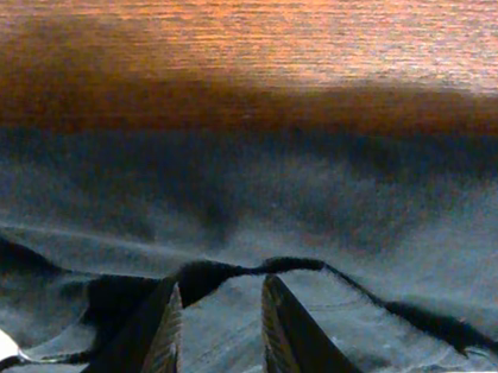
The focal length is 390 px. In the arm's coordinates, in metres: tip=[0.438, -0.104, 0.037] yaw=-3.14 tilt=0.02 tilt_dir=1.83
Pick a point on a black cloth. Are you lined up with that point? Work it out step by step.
Black cloth: at (428, 235)
Going straight down, the gripper lands at: (221, 223)
Offset right in the image: about 0.068 m
Offset up in the image: about -0.005 m
Image right, in the arm's axes = (cos(yaw), sin(yaw)) = (cos(-3.14), sin(-3.14)) = (-1.000, -0.002)
Image up, in the arm's axes = (-sin(yaw), cos(yaw)) = (0.002, -1.000)
Move = offset right * image right + offset up * image up = 0.068 * (-1.000, -0.002) + (-0.005) * (0.002, -1.000) = (-0.068, 0.005) m
New position = tip + move = (0.438, -0.104) + (-0.068, 0.005) = (0.370, -0.099) m
Length of the move = sqrt((-0.068)^2 + 0.005^2) = 0.068 m
Lined up (within 0.02 m)? 0.068 >= 0.02, so no
